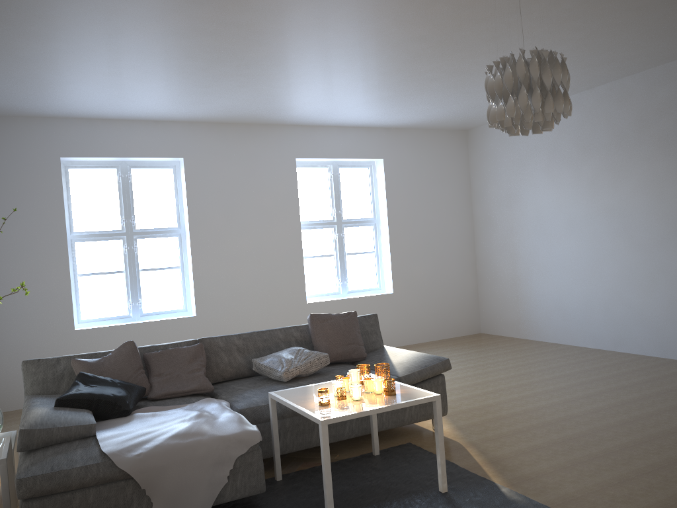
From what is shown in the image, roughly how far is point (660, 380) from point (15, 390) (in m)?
5.80

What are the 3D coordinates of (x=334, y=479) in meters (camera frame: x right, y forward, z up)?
(-0.02, 3.27, -1.21)

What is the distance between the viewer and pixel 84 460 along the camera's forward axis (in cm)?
264

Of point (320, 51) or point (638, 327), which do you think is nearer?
point (320, 51)

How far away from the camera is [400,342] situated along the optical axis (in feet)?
24.6

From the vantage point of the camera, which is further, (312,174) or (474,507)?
(312,174)

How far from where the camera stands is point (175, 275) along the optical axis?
6502mm

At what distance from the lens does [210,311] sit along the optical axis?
253 inches

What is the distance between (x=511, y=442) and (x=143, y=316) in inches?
164

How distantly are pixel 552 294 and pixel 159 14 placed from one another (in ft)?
17.3

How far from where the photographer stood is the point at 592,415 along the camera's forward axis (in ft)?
13.4

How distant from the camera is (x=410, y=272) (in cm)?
759

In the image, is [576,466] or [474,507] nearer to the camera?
[474,507]

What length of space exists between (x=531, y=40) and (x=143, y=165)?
13.4ft

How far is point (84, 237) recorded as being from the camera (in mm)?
6048

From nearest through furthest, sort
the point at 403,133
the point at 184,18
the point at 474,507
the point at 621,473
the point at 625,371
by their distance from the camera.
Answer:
the point at 474,507, the point at 621,473, the point at 184,18, the point at 625,371, the point at 403,133

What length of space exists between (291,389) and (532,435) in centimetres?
162

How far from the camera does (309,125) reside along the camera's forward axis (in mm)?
6950

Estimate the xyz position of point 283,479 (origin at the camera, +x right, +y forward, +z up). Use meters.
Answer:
(-0.31, 3.32, -1.23)

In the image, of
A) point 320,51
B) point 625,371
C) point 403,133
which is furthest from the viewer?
point 403,133

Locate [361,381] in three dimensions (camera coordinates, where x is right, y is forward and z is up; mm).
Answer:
(130, 3340, -676)

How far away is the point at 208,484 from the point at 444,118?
18.2ft

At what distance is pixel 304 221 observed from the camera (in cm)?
718
